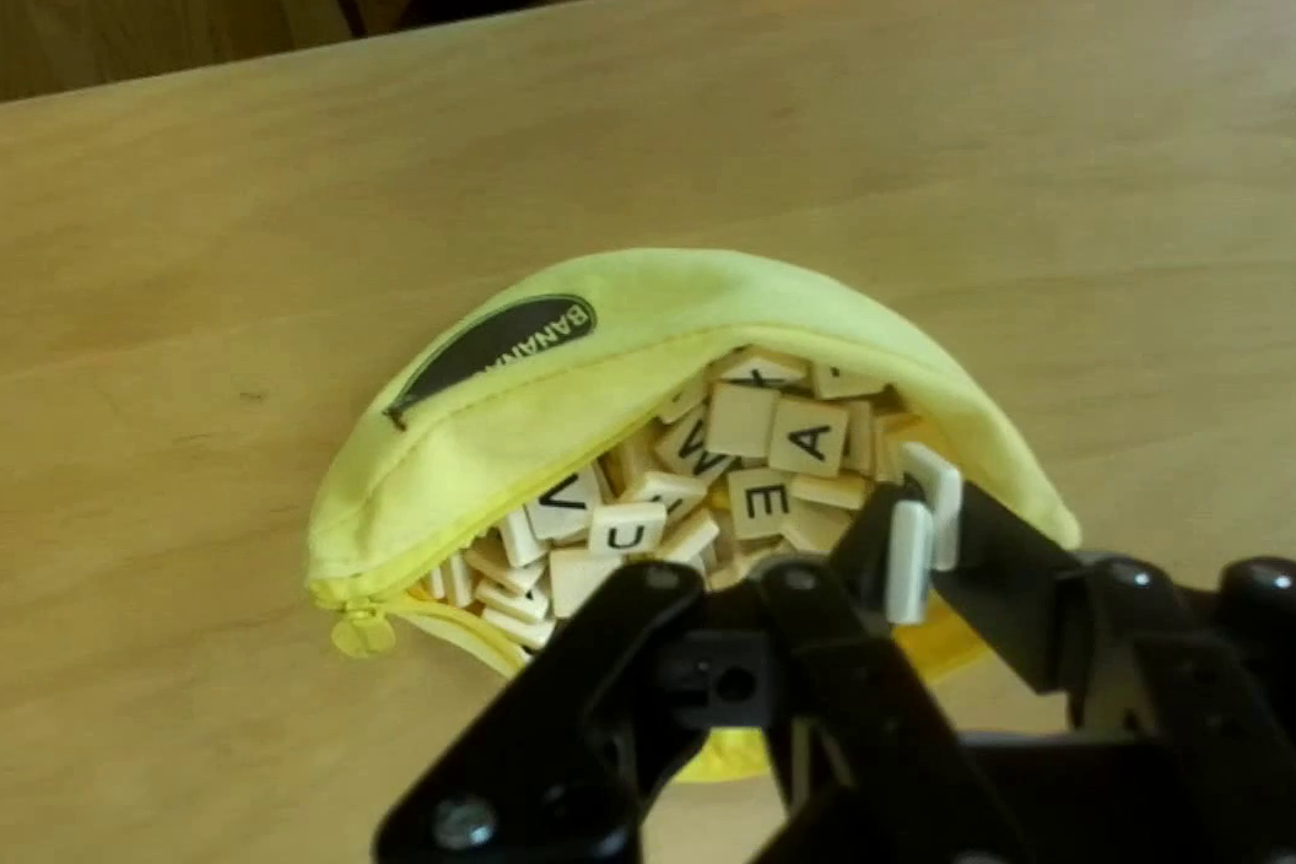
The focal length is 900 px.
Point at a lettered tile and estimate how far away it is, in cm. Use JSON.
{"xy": [806, 424], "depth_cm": 23.9}
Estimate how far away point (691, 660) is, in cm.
10.9
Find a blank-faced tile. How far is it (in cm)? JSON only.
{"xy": [741, 408], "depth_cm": 23.7}
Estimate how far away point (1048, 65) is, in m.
0.248
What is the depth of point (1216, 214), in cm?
26.1
